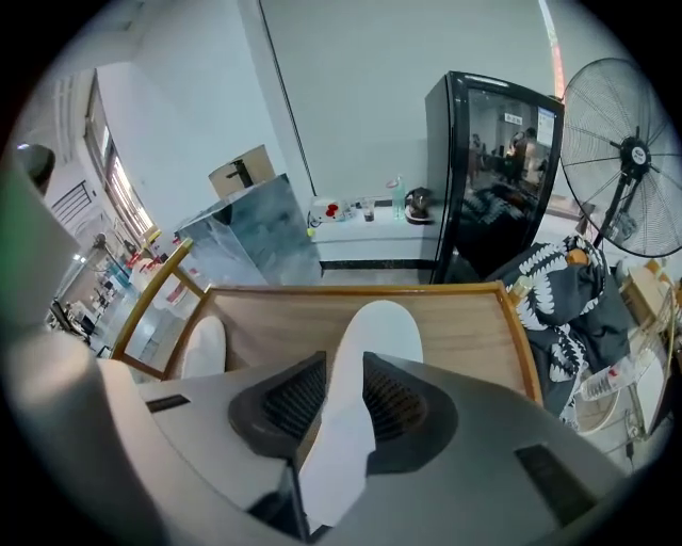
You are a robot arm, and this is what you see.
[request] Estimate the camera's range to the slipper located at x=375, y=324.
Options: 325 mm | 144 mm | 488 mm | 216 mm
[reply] 216 mm
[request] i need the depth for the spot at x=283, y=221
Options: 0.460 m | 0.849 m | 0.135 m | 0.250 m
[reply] 0.849 m
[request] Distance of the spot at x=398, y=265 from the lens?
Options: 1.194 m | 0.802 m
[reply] 1.194 m
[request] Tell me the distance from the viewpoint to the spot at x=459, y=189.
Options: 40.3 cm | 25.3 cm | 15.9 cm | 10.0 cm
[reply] 40.3 cm
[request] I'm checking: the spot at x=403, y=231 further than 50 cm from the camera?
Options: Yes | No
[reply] Yes
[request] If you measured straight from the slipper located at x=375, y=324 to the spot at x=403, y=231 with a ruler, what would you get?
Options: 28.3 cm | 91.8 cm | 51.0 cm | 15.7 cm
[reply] 91.8 cm
